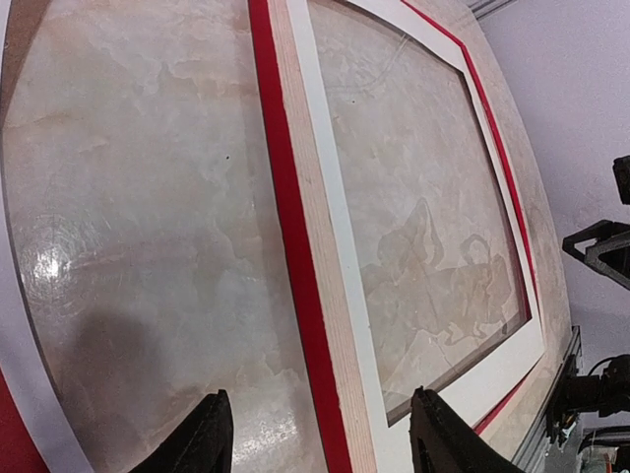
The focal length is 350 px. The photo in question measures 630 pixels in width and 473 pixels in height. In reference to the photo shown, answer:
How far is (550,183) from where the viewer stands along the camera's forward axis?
23.51 inches

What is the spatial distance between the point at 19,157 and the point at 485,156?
0.422m

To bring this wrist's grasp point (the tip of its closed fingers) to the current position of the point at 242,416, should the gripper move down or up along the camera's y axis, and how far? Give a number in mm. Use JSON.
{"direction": "down", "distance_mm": 28}

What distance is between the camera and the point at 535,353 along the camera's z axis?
322mm

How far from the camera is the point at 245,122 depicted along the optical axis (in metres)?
0.171

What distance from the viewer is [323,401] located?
15.5 cm

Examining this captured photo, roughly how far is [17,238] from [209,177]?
0.088 meters

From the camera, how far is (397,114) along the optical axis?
0.263 meters

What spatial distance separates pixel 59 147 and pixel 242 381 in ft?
0.414

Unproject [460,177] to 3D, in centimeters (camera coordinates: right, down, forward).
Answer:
(13.7, -5.6, 30.8)

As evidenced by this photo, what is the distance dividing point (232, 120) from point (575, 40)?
2.450ft

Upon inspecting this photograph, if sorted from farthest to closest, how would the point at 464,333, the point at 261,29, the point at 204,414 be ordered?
the point at 464,333 → the point at 261,29 → the point at 204,414

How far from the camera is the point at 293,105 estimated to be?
16.7 cm

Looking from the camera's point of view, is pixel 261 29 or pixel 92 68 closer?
pixel 92 68

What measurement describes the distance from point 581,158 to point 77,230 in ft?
2.516

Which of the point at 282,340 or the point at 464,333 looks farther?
the point at 464,333

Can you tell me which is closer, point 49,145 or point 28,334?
point 28,334

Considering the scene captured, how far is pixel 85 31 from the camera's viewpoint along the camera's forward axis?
121 millimetres

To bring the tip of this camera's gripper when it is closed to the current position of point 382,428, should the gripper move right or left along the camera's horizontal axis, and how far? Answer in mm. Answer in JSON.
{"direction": "right", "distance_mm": 37}

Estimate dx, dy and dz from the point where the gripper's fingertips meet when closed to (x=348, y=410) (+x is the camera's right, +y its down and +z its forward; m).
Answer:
(0.014, 0.030, 0.054)

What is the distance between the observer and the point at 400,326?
8.32 inches

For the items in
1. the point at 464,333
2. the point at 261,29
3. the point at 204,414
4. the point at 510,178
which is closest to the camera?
the point at 204,414

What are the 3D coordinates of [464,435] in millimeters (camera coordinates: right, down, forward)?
(33, 44, 65)

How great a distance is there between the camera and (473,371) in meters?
0.245

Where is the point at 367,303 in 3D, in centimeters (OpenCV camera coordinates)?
(3.0, 3.8, 19.7)

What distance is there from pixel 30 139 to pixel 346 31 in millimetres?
241

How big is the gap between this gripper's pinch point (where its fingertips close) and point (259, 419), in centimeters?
6.2
